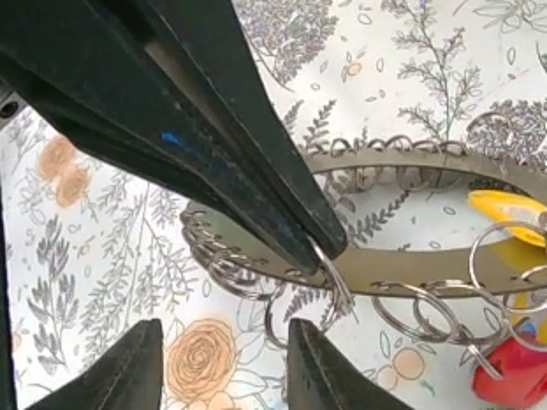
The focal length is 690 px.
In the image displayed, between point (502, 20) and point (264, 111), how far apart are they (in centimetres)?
20.5

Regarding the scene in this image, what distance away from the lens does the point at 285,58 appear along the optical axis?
380mm

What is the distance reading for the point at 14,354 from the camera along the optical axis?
1.240ft

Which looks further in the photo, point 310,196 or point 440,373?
point 440,373

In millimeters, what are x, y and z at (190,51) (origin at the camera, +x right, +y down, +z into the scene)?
(-16, -30, 136)

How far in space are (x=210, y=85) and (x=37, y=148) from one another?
0.372 meters

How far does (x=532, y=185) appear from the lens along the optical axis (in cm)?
22.4

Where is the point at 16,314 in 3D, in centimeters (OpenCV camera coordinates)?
(-15.1, 6.4, 39.5)

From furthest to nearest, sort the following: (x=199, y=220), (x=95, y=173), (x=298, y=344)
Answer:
(x=95, y=173), (x=199, y=220), (x=298, y=344)

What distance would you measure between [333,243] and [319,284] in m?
0.015

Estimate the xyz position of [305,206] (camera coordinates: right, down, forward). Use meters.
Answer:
(0.007, 0.001, 0.155)

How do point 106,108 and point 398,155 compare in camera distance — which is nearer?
point 106,108

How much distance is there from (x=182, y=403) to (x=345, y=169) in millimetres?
127

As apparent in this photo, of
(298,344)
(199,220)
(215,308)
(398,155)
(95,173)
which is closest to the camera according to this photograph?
(298,344)

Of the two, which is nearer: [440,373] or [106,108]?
[106,108]

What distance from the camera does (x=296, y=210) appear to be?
0.157 meters

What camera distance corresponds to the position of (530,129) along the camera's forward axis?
0.912 feet

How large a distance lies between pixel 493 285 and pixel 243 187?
0.066m

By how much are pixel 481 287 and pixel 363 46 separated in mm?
210

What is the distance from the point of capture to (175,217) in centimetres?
36.3

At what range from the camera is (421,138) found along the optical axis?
0.304 meters

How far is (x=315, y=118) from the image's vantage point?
34.4 cm

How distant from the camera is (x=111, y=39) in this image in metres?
0.129
